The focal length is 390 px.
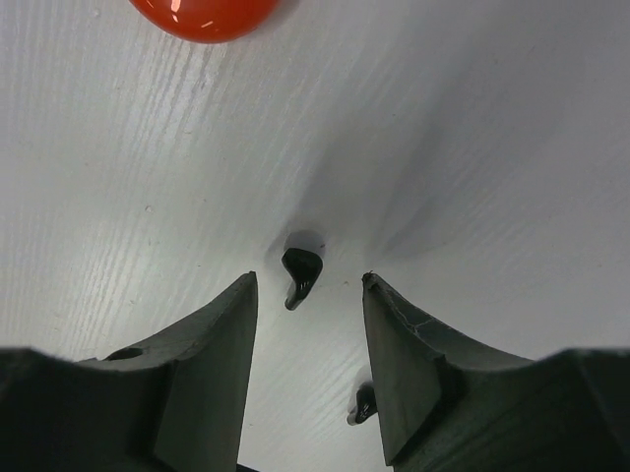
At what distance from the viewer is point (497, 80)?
0.12 meters

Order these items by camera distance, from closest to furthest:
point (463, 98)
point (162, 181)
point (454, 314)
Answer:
1. point (463, 98)
2. point (162, 181)
3. point (454, 314)

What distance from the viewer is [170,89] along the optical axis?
0.414 ft

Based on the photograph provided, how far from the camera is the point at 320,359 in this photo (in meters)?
0.19

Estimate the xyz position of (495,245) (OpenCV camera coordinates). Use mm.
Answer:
(70, 3, 149)

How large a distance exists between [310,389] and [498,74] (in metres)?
0.17

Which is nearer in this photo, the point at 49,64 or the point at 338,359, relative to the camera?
the point at 49,64

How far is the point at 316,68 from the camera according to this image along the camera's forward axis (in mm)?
120

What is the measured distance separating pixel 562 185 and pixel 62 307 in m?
0.22

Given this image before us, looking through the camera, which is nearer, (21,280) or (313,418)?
(21,280)

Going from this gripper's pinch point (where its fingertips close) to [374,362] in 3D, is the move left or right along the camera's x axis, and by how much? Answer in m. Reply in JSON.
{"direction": "right", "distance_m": 0.021}

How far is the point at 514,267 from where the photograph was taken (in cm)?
15.4

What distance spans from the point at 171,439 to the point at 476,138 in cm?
12.2

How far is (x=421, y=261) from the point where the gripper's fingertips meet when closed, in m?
0.05

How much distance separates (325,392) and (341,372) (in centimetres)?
1.8

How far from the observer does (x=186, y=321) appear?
0.317ft

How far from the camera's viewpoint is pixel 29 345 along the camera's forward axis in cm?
19.7

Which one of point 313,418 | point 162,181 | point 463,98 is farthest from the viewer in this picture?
point 313,418

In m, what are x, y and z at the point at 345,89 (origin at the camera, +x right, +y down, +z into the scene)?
(0.010, -0.047, 0.123)

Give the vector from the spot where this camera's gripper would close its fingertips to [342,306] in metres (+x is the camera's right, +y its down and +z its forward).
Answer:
(0.014, 0.014, 0.020)

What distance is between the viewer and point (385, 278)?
0.526 ft

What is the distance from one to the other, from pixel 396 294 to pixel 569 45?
0.296 feet

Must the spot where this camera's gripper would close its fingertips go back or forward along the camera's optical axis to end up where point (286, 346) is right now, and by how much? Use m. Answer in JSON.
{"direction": "forward", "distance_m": 0.035}

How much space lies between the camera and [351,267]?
15.9cm

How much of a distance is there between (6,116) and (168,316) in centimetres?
10.0

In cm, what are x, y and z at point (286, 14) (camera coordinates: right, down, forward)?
(-0.8, -6.6, 11.3)

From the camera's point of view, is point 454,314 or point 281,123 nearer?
point 281,123
